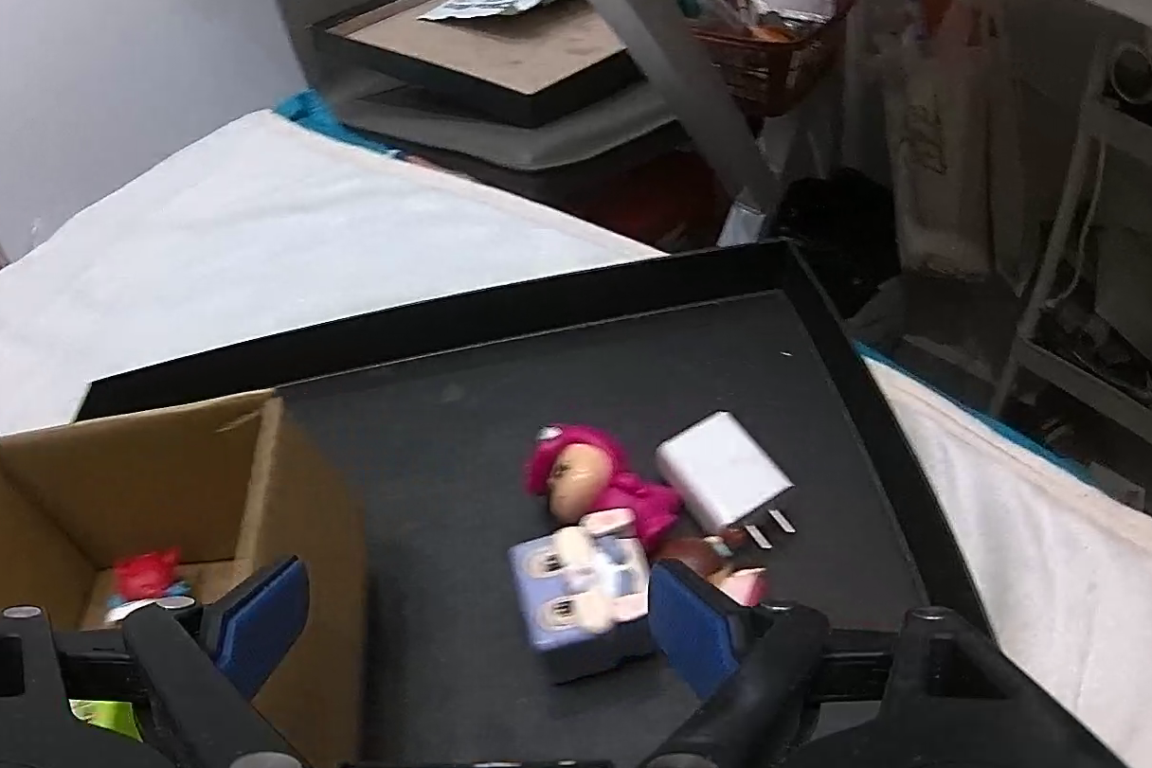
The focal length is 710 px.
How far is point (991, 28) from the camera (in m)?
0.398
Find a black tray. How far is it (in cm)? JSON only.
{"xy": [426, 402], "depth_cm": 35.1}
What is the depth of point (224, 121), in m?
1.568
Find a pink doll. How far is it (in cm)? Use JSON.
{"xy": [579, 467], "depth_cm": 26.9}
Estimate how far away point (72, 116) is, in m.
1.324
